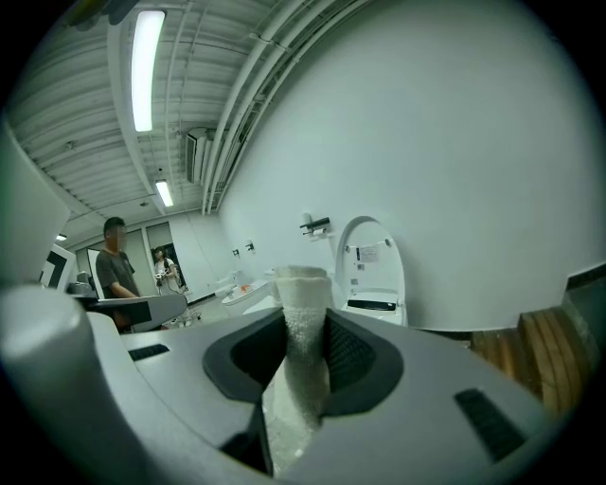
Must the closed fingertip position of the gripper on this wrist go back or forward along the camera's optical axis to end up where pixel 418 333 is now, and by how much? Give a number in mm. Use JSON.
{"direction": "back", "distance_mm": 55}

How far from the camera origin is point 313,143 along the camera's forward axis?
3.575ft

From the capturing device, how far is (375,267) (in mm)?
786

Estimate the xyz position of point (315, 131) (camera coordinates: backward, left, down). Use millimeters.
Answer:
(-1040, -99, -908)

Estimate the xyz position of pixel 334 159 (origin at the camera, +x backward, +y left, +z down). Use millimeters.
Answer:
(-1002, -234, -606)

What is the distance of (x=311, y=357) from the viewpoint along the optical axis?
8.9 cm

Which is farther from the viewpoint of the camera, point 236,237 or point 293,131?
point 236,237

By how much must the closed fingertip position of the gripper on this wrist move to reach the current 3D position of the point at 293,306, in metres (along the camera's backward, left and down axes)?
(0.014, 0.001, -0.006)

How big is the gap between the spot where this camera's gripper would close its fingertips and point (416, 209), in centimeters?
91.0

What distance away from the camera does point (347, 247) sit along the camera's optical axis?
91.4 cm

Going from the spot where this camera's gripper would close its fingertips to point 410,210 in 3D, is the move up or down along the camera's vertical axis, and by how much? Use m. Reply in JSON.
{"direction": "up", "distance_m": 0.218}

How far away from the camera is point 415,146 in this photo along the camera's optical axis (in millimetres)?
599

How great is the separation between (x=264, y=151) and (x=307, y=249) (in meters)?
1.359

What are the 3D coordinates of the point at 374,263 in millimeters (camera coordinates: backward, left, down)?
(-790, -416, 148)

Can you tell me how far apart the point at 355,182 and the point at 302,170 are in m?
0.557

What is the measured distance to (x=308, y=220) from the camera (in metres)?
1.286

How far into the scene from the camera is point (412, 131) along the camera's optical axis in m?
0.578

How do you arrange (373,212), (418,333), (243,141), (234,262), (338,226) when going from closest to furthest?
(418,333) < (373,212) < (338,226) < (243,141) < (234,262)

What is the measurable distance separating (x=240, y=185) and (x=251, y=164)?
23.34 inches

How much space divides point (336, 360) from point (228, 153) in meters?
2.762

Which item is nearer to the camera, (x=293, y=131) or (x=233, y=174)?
(x=293, y=131)

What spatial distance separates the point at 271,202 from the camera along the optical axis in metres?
1.784

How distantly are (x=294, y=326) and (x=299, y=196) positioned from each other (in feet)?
4.512

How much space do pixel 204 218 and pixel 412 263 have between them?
5.280 metres

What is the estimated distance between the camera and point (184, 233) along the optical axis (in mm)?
3664

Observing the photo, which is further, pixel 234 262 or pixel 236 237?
pixel 234 262

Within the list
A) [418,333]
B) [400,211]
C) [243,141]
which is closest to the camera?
[418,333]
